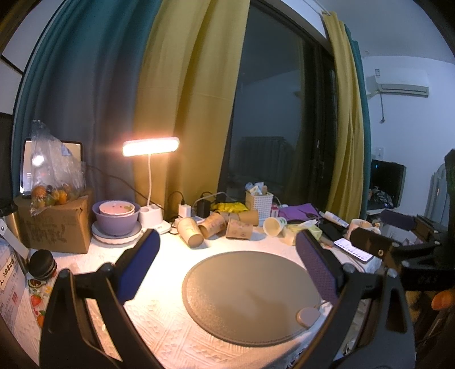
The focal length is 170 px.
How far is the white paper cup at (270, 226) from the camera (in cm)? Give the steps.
True size: about 8.0 cm
Endpoints: (262, 226), (284, 227)
Size in the image = sqrt((284 - 262)^2 + (227 - 226)^2) = 22 px
Depth = focal length * true size / size in the image = 170 * 8.0 / 22 = 61.8 cm
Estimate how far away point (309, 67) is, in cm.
111.0
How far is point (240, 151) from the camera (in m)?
0.900
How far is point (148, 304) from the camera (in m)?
0.246
